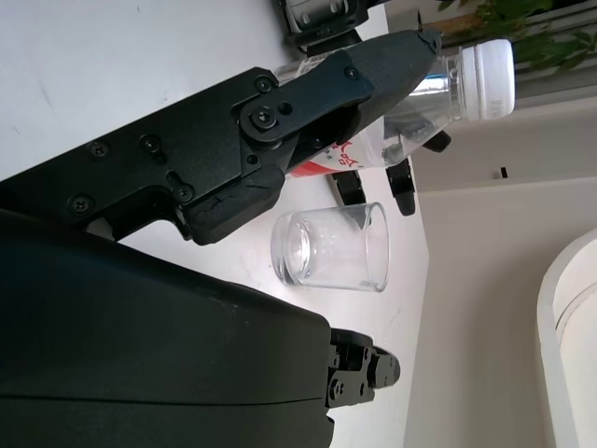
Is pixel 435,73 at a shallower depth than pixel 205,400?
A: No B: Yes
A: No
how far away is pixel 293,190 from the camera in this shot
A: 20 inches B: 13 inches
B: 13 inches
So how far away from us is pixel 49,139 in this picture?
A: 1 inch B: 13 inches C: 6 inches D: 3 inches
C: 6 inches
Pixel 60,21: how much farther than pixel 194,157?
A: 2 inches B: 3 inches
B: 3 inches
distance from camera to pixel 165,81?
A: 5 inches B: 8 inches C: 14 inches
B: 8 inches
